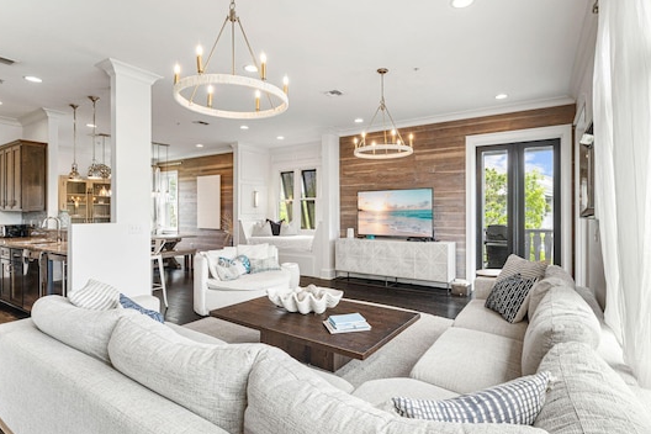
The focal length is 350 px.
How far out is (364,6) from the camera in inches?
105

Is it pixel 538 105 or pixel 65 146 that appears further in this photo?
pixel 65 146

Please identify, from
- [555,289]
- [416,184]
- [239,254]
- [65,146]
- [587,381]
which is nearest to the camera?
[587,381]

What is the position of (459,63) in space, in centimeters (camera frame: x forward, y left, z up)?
(365, -142, 163)

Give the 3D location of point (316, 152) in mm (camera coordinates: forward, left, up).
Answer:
(7427, 179, 1376)

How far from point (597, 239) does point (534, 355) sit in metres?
2.02

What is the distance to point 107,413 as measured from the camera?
119 centimetres

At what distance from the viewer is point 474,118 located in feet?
17.7

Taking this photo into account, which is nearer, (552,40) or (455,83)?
(552,40)

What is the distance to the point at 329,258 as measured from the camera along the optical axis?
6.60 metres

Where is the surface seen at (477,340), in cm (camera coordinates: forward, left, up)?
(222, -98, -79)

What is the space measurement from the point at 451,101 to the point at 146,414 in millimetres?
5011

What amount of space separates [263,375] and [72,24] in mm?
3434

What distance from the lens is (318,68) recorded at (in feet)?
12.5

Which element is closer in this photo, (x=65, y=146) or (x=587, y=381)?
(x=587, y=381)

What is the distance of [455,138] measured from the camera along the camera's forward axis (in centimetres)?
554

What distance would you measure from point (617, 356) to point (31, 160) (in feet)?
23.7

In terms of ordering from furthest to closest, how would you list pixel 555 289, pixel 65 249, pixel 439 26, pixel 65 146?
pixel 65 146, pixel 65 249, pixel 439 26, pixel 555 289

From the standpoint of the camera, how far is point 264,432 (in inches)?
37.1

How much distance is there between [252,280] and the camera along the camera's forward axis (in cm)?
435

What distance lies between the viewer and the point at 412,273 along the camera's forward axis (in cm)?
562

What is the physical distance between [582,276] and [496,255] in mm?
1354

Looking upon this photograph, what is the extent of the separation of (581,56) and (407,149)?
1.95 m
